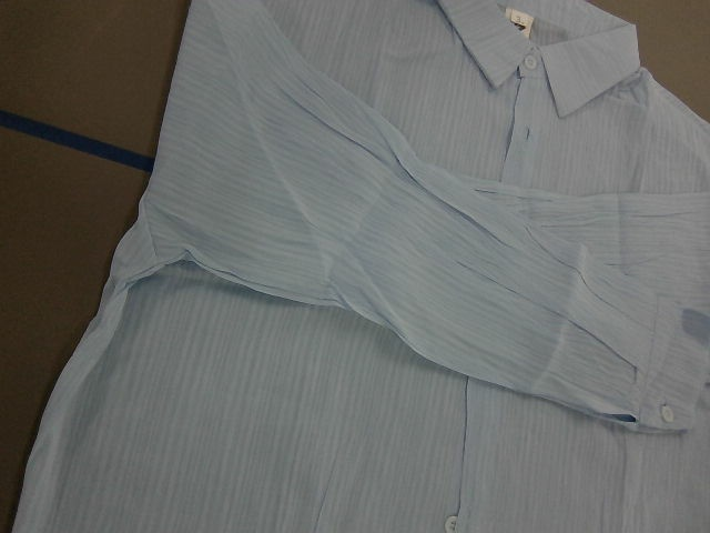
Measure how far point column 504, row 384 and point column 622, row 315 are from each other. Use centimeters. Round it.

approx. 12 centimeters

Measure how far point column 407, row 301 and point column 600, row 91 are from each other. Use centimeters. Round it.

approx. 26 centimeters

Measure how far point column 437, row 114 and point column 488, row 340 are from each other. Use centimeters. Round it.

approx. 18 centimeters

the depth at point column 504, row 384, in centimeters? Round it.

approx. 37 centimeters

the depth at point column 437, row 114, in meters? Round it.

approx. 0.40 meters

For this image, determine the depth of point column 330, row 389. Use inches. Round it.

approx. 13 inches

